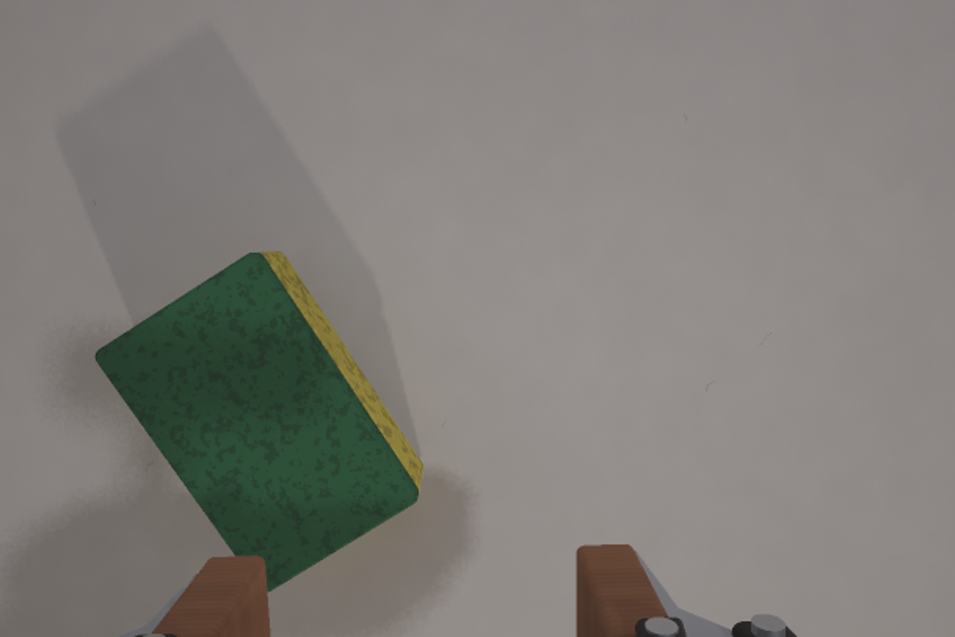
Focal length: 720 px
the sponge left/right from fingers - left by 5 cm
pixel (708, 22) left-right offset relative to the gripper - right by 9 cm
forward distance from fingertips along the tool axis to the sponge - 9 cm
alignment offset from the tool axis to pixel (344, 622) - left by 4 cm; down by 7 cm
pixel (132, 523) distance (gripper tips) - 17 cm
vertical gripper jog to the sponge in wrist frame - up by 1 cm
